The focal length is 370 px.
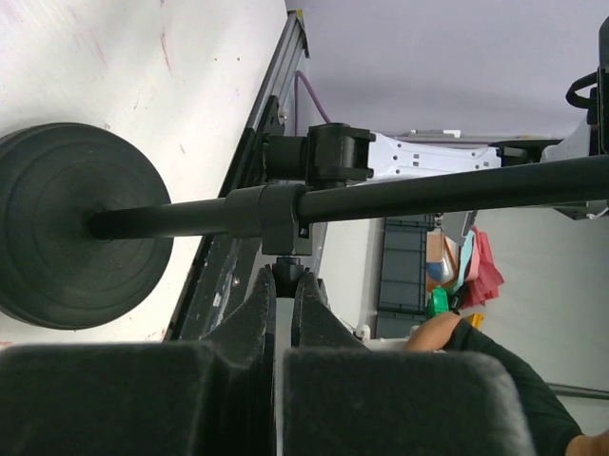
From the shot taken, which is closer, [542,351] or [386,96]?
[386,96]

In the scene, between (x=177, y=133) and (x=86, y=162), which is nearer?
(x=86, y=162)

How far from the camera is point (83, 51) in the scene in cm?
22.7

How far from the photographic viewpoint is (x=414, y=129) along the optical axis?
33.12 inches

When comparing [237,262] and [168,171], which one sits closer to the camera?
[168,171]

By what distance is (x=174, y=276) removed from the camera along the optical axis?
345mm

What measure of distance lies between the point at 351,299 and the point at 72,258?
2.255m

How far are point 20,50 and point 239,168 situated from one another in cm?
27.9

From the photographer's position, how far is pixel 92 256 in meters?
0.199

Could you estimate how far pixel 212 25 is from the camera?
1.242 feet

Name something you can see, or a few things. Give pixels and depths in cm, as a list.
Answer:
- collar [271,204]: 11.9 cm

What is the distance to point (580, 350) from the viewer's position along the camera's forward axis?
2265 millimetres

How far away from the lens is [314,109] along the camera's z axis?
83.3 cm

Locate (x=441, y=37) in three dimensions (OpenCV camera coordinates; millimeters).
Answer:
(236, -345, 651)

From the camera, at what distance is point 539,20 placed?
601 mm

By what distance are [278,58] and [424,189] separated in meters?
0.548

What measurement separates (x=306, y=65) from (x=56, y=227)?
0.663 meters

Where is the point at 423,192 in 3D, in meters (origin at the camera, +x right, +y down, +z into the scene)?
(0.034, -0.012, 0.107)
